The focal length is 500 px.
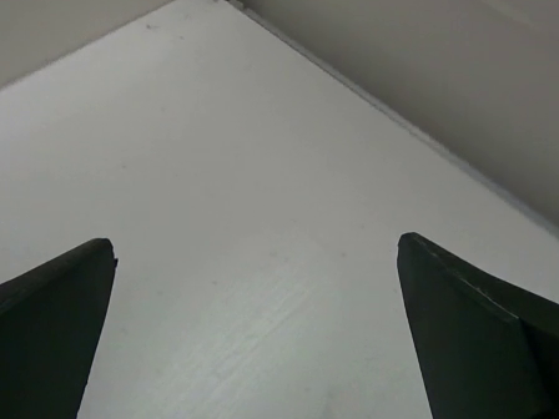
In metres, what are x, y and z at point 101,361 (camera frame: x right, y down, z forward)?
(-0.139, 0.118, 0.387)

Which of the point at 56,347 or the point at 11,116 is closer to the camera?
the point at 56,347

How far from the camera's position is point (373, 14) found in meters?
0.582

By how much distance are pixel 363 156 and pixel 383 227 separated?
0.085 meters

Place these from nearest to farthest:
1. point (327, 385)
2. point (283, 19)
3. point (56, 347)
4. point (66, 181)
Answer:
point (56, 347), point (327, 385), point (66, 181), point (283, 19)

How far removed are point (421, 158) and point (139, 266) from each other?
314 mm

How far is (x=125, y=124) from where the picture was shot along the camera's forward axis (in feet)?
1.637

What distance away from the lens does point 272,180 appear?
493mm

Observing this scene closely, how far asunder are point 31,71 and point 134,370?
1.135ft

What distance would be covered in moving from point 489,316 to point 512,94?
0.504 metres

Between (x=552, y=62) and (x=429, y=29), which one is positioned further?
(x=429, y=29)

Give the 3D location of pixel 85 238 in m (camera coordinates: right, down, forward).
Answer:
(-0.171, 0.026, 0.433)

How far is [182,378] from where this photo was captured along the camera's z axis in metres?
0.390

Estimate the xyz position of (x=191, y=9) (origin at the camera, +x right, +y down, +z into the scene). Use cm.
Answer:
(-11.0, -25.1, 60.1)

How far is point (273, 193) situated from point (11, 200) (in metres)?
0.241

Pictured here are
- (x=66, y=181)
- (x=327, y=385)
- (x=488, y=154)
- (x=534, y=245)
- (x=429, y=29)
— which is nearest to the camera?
(x=327, y=385)

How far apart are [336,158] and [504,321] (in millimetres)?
442

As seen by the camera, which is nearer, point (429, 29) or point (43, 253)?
point (43, 253)

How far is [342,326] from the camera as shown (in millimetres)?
431

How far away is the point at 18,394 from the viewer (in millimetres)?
96

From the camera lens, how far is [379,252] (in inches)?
18.55

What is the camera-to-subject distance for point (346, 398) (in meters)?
0.402

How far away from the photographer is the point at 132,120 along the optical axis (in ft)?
1.652
